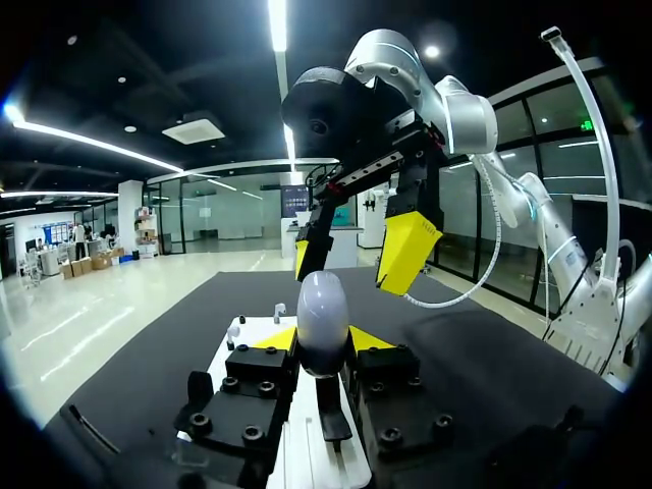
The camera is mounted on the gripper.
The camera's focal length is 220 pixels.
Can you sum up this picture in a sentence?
A gripper holds a smooth, rounded pale object over a dark table while another robot arm with a yellow-tipped gripper reaches in from above.
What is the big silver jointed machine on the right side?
A robot arm
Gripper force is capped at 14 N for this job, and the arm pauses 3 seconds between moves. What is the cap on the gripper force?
14 N
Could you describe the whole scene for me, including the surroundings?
Two robot grippers with yellow fingertips meet over a dark-covered table, and the nearer one holds a smooth, pale, rounded object above a white board. Around them is a bright, open indoor space with a shiny floor, glass walls and a dark ceiling with strip lights. Cardboard boxes and work areas can be seen far off to the left.
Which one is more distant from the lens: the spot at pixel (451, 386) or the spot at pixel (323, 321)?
The spot at pixel (451, 386) is the farther one.
